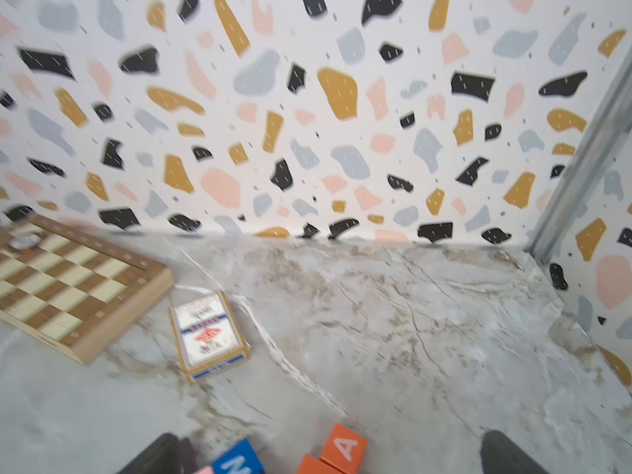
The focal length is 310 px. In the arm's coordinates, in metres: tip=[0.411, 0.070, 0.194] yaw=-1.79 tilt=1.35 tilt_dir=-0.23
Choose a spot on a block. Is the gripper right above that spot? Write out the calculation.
Block: pixel (344, 449)
Spot straight below the gripper: below the picture
Offset right in the picture ≈ 0.012 m
Offset up in the picture ≈ 0.066 m
Picture right, in the arm's axes = (cos(yaw), sin(yaw)) = (cos(-1.79), sin(-1.79)) = (-0.217, -0.976)
Picture up, in the arm's axes = (-sin(yaw), cos(yaw)) = (0.976, -0.217)
Move = offset right · picture right + offset up · picture up = 0.012 · (-0.217, -0.976) + 0.066 · (0.976, -0.217) = (0.062, -0.026) m
New position = tip + move = (0.411, 0.070) + (0.062, -0.026) = (0.473, 0.044) m
Length of the move = √(0.062² + (-0.026)²) = 0.067 m
Lined up (within 0.02 m)? 0.067 ≥ 0.02, so no
